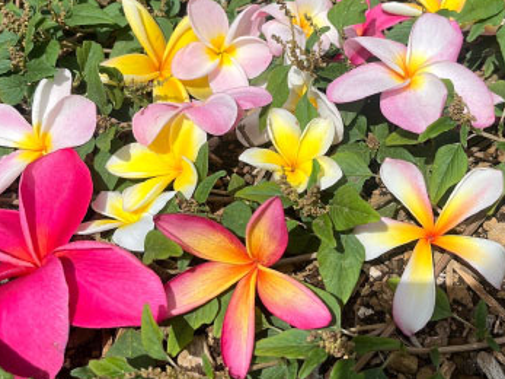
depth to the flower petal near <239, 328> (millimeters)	479
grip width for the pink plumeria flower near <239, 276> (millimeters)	70
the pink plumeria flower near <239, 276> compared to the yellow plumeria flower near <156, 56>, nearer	pink plumeria flower
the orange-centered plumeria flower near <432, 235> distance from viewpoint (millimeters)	513
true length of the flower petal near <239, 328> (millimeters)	43
